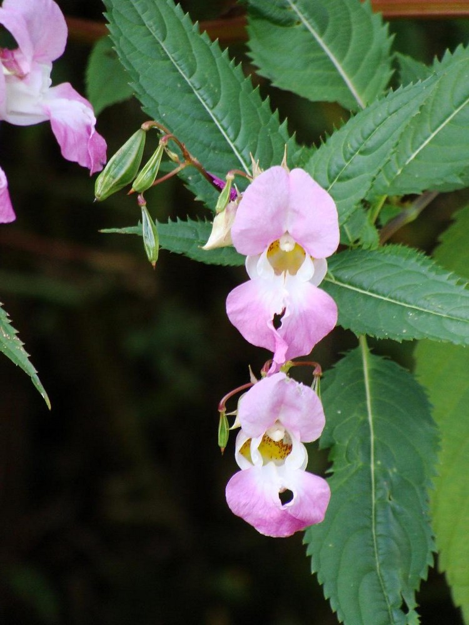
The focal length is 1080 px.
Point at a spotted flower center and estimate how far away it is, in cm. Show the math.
Pixel: (271, 445)
Edges: (242, 455), (291, 439)
Size in the image = √((291 - 242)² + (455 - 439)²) = 52 px
Real size ≈ 1.0 cm
Depth = focal length × real size / size in the image = 1080 × 1.0 / 52 = 20.8 cm
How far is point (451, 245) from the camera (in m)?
0.292
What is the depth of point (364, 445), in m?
0.253
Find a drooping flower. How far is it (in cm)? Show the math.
Pixel: (284, 264)
Edges: (281, 363), (286, 170)
Size in the image = √((286 - 281)² + (363 - 170)²) = 193 px
Real size ≈ 3.7 cm
Depth = focal length × real size / size in the image = 1080 × 3.7 / 193 = 20.7 cm
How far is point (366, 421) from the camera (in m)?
0.257
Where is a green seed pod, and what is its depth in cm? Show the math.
Pixel: (121, 167)
Edges: (97, 199), (145, 132)
Size in the image = √((145 - 97)² + (199 - 132)²) = 82 px
Real size ≈ 1.7 cm
Depth = focal length × real size / size in the image = 1080 × 1.7 / 82 = 22.4 cm
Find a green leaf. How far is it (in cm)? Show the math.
Pixel: (364, 147)
Edges: (327, 190), (433, 77)
Size in the image = √((433 - 327)² + (190 - 77)²) = 155 px
Real size ≈ 3.2 cm
Depth = focal length × real size / size in the image = 1080 × 3.2 / 155 = 22.3 cm
